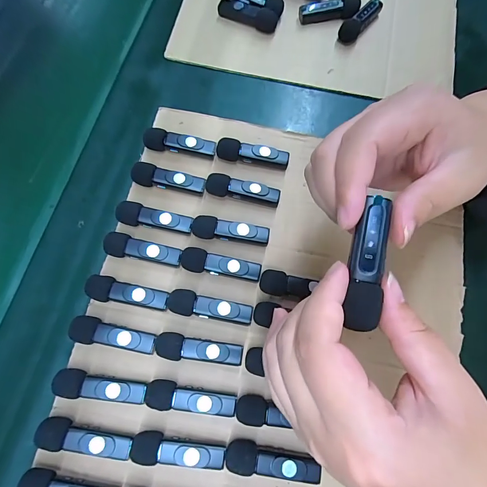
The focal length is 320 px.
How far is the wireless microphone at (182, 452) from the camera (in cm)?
22.4
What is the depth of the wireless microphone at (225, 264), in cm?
26.3
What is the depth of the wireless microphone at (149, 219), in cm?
27.4
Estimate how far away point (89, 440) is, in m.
0.214
